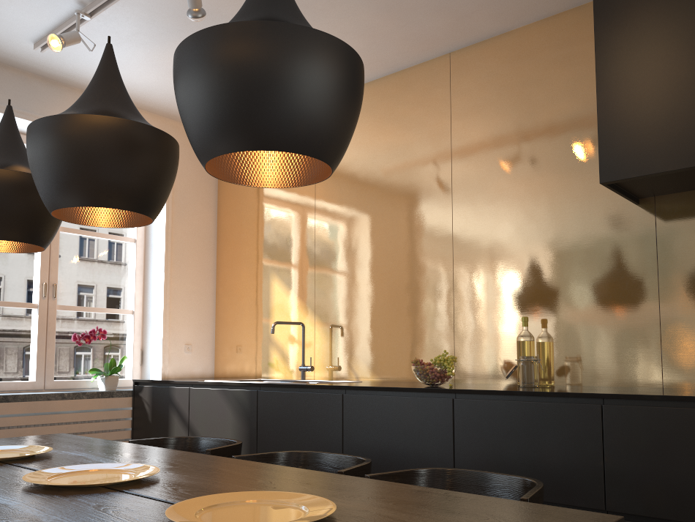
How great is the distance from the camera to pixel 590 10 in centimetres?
330

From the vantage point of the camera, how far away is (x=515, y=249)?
341 centimetres

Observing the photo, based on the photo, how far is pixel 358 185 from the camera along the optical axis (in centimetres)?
418

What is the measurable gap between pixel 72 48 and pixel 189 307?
75.1 inches

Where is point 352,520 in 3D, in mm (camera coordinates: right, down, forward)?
(11, 530, 1289)

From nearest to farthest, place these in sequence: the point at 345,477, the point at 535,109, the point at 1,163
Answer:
the point at 345,477
the point at 1,163
the point at 535,109

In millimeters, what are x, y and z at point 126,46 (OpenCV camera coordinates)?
(-1252, -1213, 3768)

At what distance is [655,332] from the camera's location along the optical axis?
2897mm

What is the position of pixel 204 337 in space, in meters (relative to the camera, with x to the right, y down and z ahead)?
(-1.09, 0.58, 4.89)

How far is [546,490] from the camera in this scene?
242 centimetres

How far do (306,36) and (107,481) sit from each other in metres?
1.26

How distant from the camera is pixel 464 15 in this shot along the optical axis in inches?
135

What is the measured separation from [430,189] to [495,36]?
35.2 inches

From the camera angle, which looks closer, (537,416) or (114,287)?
(537,416)

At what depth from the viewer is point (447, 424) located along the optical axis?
274 centimetres

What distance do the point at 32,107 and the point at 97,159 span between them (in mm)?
2829

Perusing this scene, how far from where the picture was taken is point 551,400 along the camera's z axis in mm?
2476

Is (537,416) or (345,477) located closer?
(345,477)

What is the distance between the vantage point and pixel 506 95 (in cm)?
356

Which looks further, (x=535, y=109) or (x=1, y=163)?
(x=535, y=109)

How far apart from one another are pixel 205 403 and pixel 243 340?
950 mm

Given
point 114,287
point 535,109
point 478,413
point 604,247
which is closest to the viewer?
point 478,413

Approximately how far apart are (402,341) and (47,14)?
8.48 ft
